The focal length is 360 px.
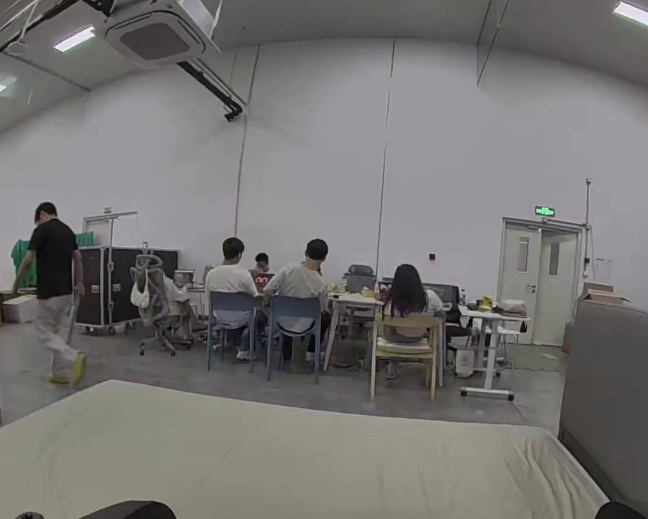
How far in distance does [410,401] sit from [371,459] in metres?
2.020

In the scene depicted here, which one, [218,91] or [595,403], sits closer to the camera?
[595,403]

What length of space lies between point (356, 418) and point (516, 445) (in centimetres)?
59.1

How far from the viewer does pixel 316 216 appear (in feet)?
20.630

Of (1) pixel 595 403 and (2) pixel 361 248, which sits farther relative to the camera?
(2) pixel 361 248

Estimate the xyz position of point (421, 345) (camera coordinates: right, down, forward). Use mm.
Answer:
(824, 718, 2933)

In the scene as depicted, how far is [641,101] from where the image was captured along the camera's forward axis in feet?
16.274

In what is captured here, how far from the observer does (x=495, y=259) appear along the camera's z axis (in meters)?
5.621

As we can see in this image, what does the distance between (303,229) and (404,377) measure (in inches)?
137.93

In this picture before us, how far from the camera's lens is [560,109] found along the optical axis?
5.418 m

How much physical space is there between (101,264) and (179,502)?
5111mm

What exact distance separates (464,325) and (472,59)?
192.89 inches

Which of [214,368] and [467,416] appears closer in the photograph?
[467,416]

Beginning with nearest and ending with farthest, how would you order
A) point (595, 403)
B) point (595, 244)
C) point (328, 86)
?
point (595, 403) < point (595, 244) < point (328, 86)

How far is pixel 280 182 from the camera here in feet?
21.185

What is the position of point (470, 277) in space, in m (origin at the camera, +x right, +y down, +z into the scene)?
(2.421, 0.249, 5.701)

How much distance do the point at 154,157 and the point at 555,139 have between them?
7.667 m

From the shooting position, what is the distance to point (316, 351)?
3344 millimetres

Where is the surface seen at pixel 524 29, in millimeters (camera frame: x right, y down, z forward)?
(3126, -4178, 4902)

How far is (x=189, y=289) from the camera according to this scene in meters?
4.361

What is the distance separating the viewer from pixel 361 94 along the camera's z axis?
6.211 meters

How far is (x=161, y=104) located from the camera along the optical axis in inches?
279.98

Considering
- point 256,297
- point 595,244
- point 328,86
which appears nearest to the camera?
point 256,297
